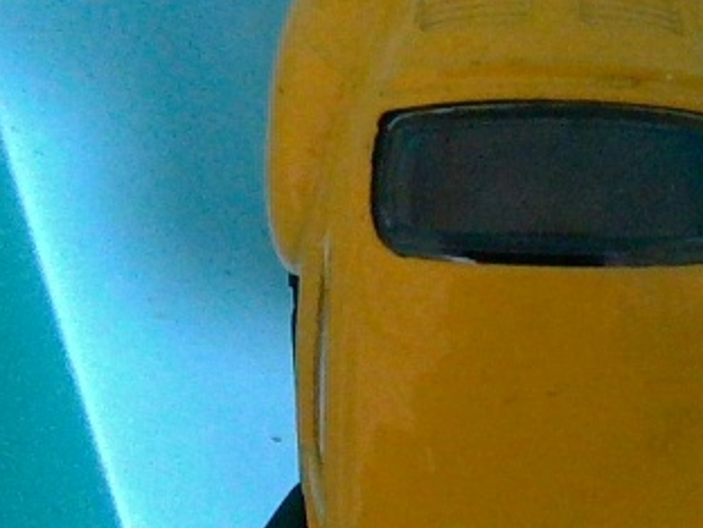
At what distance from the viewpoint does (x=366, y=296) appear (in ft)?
0.221

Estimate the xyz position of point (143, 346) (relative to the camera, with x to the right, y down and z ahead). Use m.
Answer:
(-0.031, 0.013, 0.138)

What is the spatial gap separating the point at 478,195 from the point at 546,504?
0.078ft

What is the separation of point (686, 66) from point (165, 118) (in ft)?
0.261

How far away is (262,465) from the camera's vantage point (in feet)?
0.450

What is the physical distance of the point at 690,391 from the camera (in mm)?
66

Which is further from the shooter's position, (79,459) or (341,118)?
(79,459)

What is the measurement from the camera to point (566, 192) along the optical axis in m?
0.066

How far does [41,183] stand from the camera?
136 millimetres

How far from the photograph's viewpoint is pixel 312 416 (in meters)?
0.074

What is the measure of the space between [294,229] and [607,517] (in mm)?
35

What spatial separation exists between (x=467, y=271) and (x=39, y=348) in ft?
0.292

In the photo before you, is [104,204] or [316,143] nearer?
[316,143]

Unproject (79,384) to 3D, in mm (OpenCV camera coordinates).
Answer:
(-42, 19, 141)

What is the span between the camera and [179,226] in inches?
5.20

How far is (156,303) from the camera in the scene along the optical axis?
5.33 inches

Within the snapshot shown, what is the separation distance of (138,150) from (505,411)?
0.082 meters

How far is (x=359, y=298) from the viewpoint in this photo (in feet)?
0.222

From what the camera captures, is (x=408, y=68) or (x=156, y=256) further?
(x=156, y=256)

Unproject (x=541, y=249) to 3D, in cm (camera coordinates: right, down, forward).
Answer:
(1.4, -0.1, 6.6)
